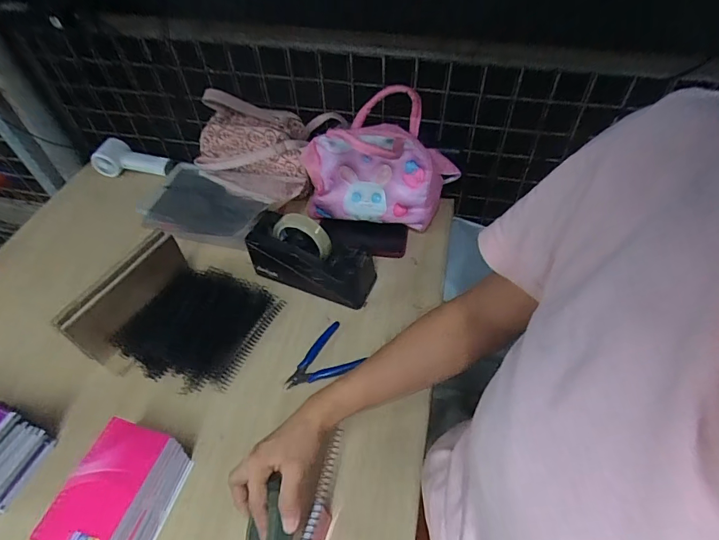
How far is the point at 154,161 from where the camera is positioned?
95.8 centimetres

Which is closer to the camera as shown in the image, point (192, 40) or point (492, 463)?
point (492, 463)

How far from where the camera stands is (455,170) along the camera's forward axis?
2.620ft

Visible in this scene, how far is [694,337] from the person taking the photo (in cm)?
17.7

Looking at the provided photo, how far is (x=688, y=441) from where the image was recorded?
6.79 inches

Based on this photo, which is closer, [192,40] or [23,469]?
[23,469]

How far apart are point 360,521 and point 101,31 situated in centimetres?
92.6

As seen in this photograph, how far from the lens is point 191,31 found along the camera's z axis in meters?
0.754

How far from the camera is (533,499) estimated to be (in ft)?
0.675

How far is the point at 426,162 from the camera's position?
76.0 centimetres

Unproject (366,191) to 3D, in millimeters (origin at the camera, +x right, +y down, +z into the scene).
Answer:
(12, -147, 784)

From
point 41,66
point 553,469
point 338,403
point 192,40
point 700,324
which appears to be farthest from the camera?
point 41,66

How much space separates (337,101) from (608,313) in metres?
0.718

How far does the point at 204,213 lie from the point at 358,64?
1.297 feet

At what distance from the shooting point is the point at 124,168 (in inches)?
37.45

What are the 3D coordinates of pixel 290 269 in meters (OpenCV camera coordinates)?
(-0.112, 0.000, 0.684)

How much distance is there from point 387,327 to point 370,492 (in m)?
0.261

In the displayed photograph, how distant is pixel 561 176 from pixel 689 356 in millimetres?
122

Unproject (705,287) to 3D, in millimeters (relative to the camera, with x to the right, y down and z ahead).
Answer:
(146, 7, 177)

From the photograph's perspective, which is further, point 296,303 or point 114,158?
point 114,158

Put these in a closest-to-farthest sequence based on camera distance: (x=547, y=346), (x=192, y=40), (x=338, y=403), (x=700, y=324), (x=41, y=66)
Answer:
1. (x=700, y=324)
2. (x=547, y=346)
3. (x=338, y=403)
4. (x=192, y=40)
5. (x=41, y=66)

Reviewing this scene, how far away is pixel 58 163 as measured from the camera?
3.234ft

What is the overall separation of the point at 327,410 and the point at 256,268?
14.41 inches
